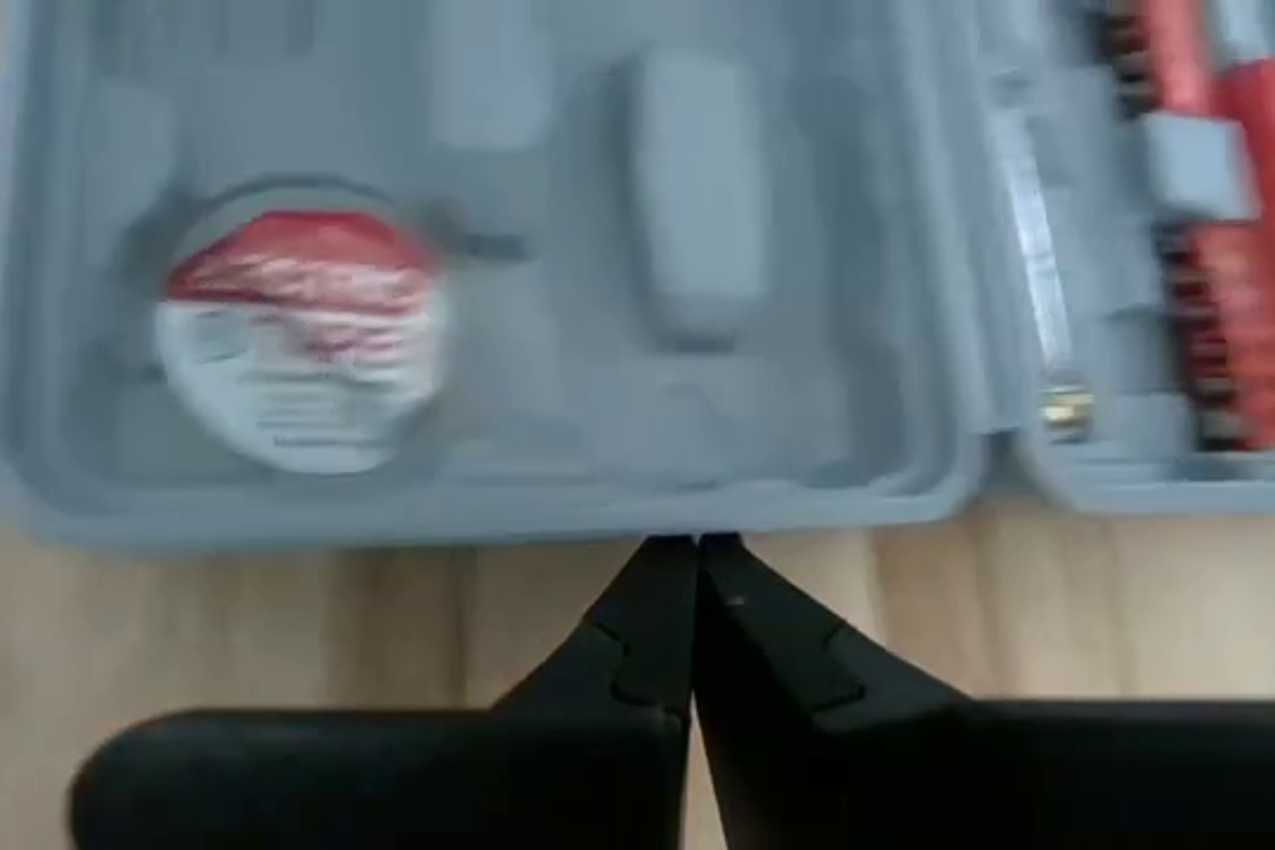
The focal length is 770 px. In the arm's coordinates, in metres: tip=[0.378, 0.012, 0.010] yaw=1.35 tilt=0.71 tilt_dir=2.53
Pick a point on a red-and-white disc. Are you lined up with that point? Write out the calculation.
Red-and-white disc: pixel (303, 324)
Spot straight below the gripper: (696, 566)
Gap right in the image: about -0.055 m
Gap up in the image: about 0.026 m
Image right, in the arm's axes = (cos(yaw), sin(yaw)) = (cos(1.35), sin(1.35)) = (0.219, 0.976)
Image up, in the arm's axes = (-sin(yaw), cos(yaw)) = (-0.976, 0.219)
Move = gap right * image right + gap up * image up = -0.055 * (0.219, 0.976) + 0.026 * (-0.976, 0.219) = (-0.037, -0.048) m
Target = tip + move = (0.378, 0.012) + (-0.037, -0.048) = (0.341, -0.036) m
Length of the move = sqrt((-0.037)^2 + (-0.048)^2) = 0.061 m
Lined up (within 0.02 m)? 0.061 >= 0.02, so no
